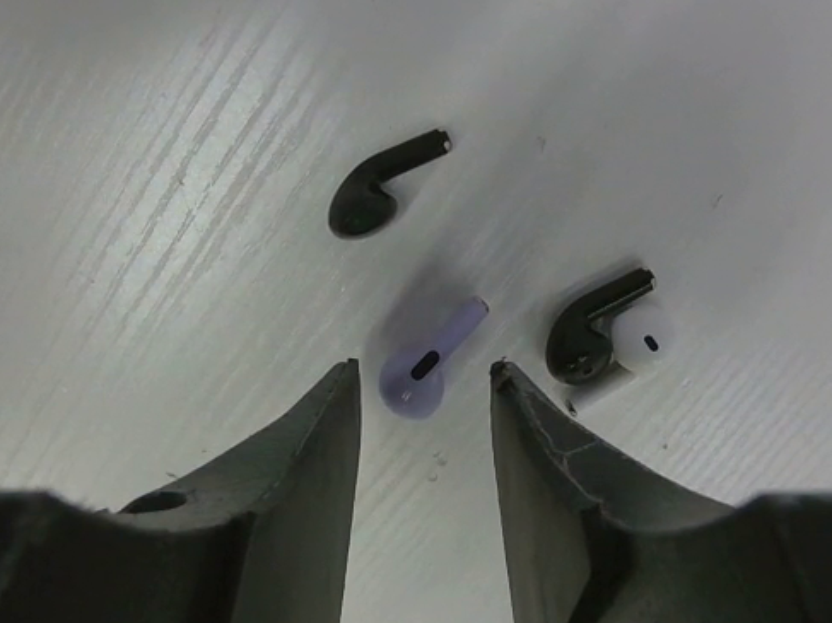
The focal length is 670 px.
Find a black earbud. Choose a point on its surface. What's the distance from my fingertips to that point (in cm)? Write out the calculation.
Where the fingertips would meet: at (425, 374), depth ≈ 14.9 cm
Black earbud: at (380, 190), depth ≈ 14.6 cm
Forward = object depth - fingertip depth = 14.6 - 14.9 = -0.3 cm
Right of the fingertips ≈ -1.0 cm
Down from the fingertips ≈ -4.1 cm
Straight-line distance = √(forward² + right² + down²) = √((-0.3)² + (-1.0)² + (-4.1)²) = 4.2 cm
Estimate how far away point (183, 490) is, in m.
0.079
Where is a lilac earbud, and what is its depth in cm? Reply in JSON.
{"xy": [426, 360], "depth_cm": 15.0}
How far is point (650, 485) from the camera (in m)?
0.081
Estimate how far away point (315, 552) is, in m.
0.085
